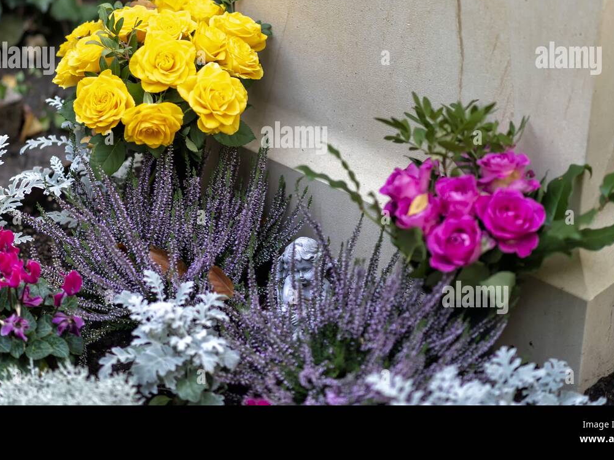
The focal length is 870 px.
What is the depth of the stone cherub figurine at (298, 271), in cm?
267.6
